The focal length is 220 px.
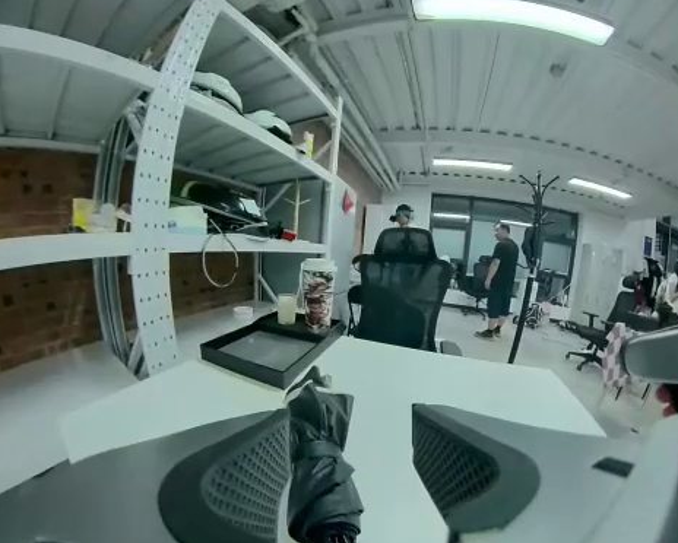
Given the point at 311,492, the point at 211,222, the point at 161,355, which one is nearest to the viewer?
the point at 311,492

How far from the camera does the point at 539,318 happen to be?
3.29 m

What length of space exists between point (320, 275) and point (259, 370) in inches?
10.29

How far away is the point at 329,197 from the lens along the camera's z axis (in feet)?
4.30

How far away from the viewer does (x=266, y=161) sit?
106.8 centimetres

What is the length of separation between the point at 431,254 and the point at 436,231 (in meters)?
3.95

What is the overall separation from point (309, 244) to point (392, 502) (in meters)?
1.10

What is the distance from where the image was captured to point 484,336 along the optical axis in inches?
106.21

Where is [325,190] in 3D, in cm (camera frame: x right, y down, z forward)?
(-8.9, -51.1, 137.2)

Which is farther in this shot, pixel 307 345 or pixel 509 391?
pixel 307 345

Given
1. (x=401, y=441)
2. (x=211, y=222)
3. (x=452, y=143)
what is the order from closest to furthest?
(x=401, y=441)
(x=211, y=222)
(x=452, y=143)

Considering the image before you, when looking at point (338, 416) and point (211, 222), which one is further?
point (211, 222)

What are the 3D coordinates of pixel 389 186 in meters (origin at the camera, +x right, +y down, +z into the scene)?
(1.029, -1.804, 4.474)

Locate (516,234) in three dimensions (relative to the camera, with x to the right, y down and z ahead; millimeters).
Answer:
(3814, -922, 4003)

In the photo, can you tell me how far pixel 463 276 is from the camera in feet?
14.28

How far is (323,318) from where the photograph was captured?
0.55 m

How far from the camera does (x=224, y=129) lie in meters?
0.71

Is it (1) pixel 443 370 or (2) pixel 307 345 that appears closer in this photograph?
(1) pixel 443 370

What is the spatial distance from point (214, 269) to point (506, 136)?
3.72 metres

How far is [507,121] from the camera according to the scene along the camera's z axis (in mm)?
2117

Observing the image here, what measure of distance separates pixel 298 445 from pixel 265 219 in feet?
2.85

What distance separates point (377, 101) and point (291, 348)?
2.99 m

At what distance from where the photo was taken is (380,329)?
1.19 meters
